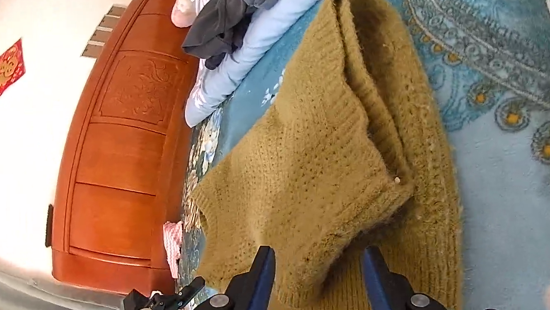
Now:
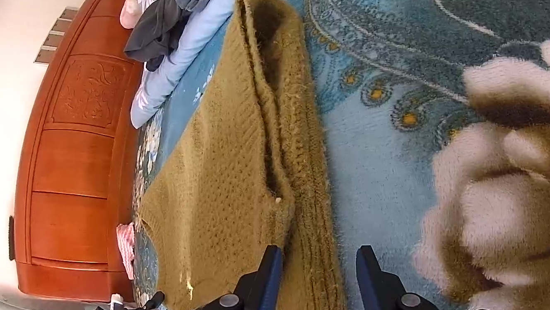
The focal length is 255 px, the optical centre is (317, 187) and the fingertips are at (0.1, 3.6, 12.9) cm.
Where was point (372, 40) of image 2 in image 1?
[499, 58]
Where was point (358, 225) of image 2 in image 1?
[492, 260]
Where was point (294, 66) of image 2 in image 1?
[414, 72]
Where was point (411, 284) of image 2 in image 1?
out of view
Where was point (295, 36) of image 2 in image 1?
[406, 40]
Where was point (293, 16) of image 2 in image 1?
[396, 17]
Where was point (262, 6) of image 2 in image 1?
out of view
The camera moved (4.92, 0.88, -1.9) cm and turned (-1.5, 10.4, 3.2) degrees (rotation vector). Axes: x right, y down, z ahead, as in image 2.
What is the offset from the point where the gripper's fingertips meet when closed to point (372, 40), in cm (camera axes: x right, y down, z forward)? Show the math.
Match in image 1: (499, 58)
Lens distortion: too large to triangulate
Depth by eye ≈ 14.5 cm
Right of the camera ≈ 3.6 cm
Down from the camera ≈ -9.6 cm
Offset = (right, down, depth) - fingertips = (3.6, -9.6, 14.5) - (0.1, 3.6, 12.9) = (3.5, -13.2, 1.6) cm
Would the fingertips close on that exact spot? no
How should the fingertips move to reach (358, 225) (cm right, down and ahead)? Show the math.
Match in image 1: (492, 260)
Lens distortion: too large to triangulate
Depth by eye ≈ 13.9 cm
Right of the camera = (x - centre x) · depth / focal length = (358 - 317) · 13.9 / 255 = 2.2 cm
Down from the camera = (y - centre y) · depth / focal length = (225 - 187) · 13.9 / 255 = 2.1 cm
Offset = (right, down, depth) - fingertips = (2.2, 2.1, 13.9) - (0.1, 3.6, 12.9) = (2.1, -1.5, 1.0) cm
Would the fingertips close on that exact spot? maybe
